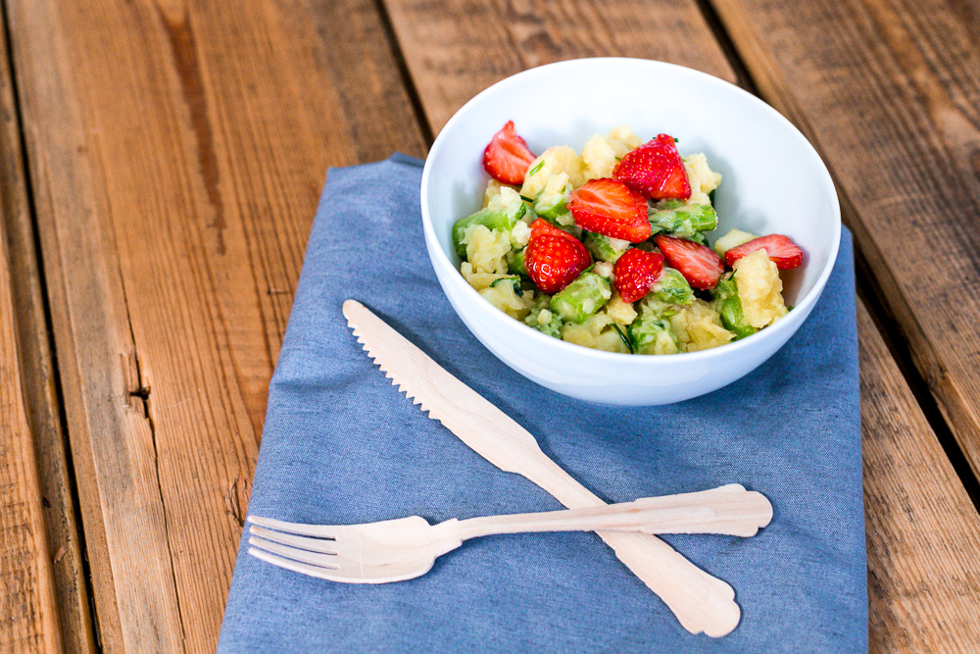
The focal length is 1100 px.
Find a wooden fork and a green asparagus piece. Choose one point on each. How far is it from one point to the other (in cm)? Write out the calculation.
Wooden fork: pixel (441, 538), depth ≈ 33.6 cm
Green asparagus piece: pixel (487, 222), depth ≈ 36.4 cm
Offset across the image ≈ 10.0 cm
Depth offset = 36.4 − 33.6 = 2.8 cm
Straight-line distance = √(offset across the image² + depth offset²) = √(10.0² + 2.8²) = 10.4 cm
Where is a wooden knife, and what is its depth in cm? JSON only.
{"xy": [546, 474], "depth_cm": 34.9}
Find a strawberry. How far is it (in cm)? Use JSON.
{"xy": [610, 210], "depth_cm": 34.5}
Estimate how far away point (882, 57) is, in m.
0.483
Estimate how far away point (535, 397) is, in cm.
37.1
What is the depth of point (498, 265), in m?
0.360
